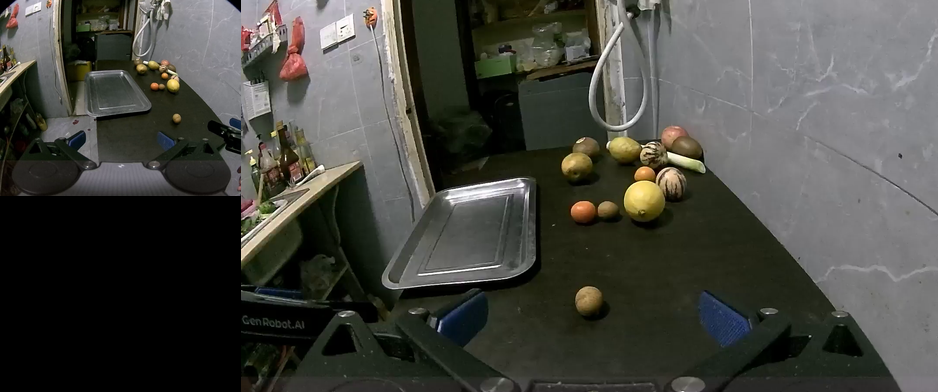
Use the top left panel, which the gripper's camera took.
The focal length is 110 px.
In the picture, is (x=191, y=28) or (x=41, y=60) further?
(x=41, y=60)

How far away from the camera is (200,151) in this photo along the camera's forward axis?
0.07 meters

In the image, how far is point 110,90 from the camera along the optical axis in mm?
420

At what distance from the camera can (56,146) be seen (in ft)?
0.26

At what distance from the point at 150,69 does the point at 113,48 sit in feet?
2.63

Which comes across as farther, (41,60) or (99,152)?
(41,60)

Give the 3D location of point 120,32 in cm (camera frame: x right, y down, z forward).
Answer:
(-1.5, -85.0, 112.9)

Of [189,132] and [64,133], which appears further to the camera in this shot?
[64,133]

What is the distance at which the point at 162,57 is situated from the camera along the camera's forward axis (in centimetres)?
76.5

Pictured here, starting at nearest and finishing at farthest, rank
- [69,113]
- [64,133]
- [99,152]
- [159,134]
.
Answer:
1. [159,134]
2. [99,152]
3. [64,133]
4. [69,113]

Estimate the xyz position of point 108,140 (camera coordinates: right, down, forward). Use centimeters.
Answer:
(-3.1, 8.5, 25.4)

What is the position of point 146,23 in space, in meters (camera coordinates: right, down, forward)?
(0.199, -0.652, 0.711)

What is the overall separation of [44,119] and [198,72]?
1.59 m

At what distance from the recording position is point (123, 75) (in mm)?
525

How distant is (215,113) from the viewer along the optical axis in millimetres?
368

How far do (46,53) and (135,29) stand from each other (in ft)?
2.74

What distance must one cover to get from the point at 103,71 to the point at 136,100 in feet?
0.81

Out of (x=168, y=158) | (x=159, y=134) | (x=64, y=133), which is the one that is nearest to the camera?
(x=168, y=158)

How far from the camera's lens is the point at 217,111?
1.170 feet

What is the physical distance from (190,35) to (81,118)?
1312mm

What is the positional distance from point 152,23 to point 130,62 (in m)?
0.38

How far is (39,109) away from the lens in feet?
3.55

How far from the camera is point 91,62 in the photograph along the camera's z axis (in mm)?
1743
